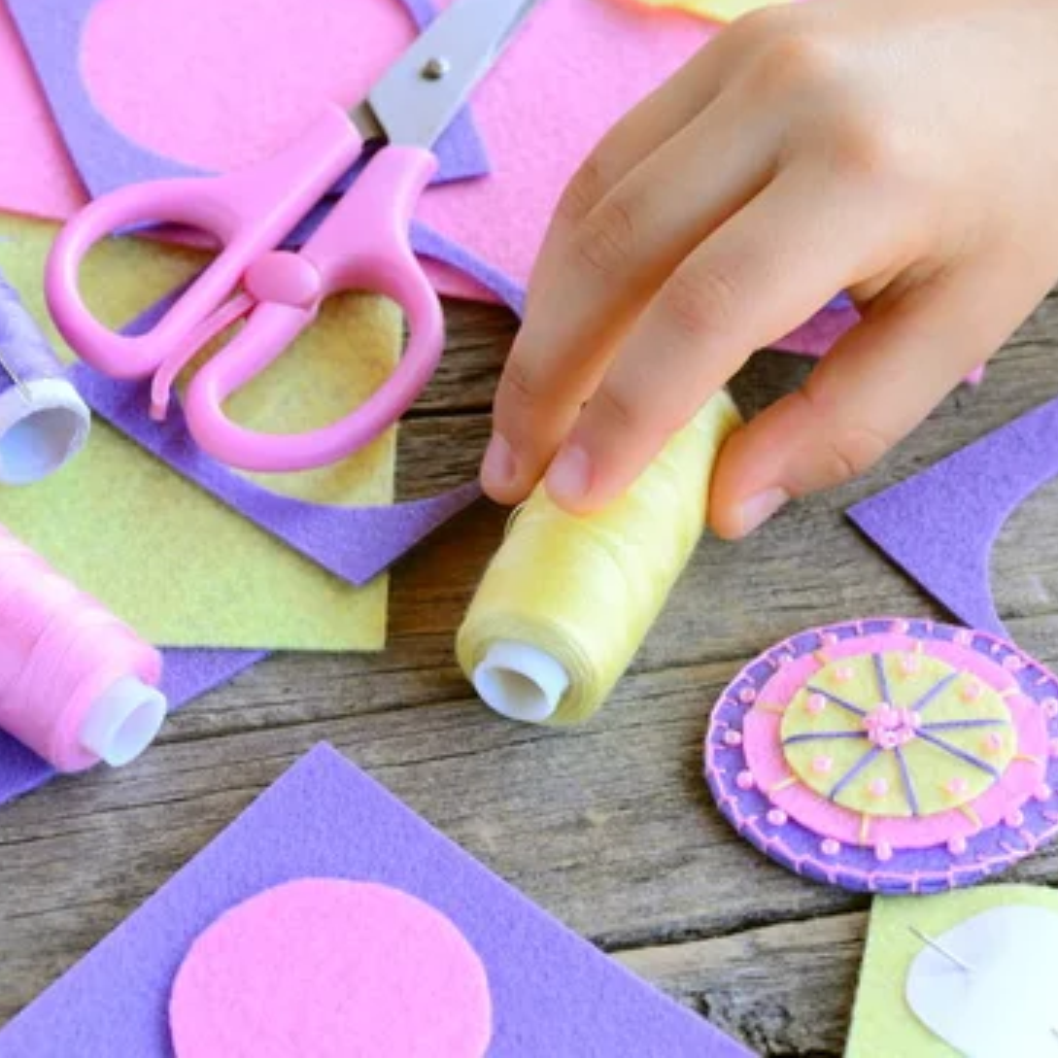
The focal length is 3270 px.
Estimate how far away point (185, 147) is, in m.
0.50
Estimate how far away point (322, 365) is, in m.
0.47
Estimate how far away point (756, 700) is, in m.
0.43
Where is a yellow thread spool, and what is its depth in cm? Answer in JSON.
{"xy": [587, 584], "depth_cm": 42.2}
